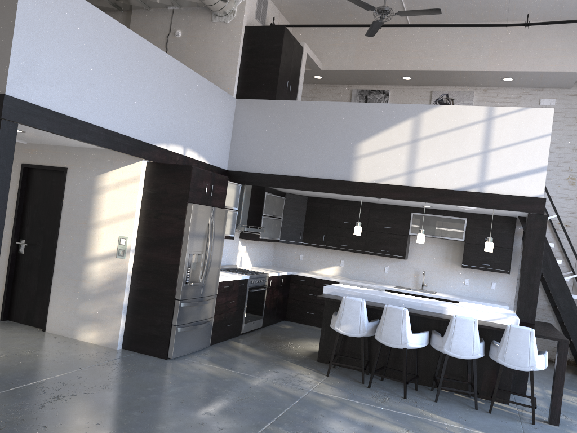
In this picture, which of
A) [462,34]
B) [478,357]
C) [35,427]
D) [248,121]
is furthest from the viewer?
[462,34]

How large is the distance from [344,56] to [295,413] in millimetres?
6663

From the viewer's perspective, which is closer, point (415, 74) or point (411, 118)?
point (411, 118)

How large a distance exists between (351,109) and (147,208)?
10.3ft

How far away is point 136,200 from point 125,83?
4.26 feet

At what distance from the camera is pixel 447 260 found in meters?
8.63

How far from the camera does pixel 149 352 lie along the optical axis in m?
5.65

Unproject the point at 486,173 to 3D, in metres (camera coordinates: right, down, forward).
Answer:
(2.50, -0.64, 6.31)

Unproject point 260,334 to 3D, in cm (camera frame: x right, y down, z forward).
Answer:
(-42, 166, 755)

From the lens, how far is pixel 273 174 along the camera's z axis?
7312 mm

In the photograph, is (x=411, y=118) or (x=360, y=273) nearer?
(x=411, y=118)

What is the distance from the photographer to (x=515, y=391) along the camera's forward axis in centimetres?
605

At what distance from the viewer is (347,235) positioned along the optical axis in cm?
893

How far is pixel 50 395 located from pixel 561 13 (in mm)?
8427

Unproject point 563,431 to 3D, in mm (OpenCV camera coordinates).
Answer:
(2698, 2030, 4908)

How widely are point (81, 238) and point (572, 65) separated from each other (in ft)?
24.8

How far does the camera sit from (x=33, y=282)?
629 cm

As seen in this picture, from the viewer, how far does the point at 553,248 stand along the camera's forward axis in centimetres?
842

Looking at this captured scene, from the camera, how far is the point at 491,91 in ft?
29.2

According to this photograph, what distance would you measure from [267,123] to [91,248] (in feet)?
10.1

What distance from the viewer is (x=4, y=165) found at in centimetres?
408

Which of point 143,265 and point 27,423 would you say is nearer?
point 27,423

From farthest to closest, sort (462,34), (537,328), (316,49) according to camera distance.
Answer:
(316,49), (462,34), (537,328)
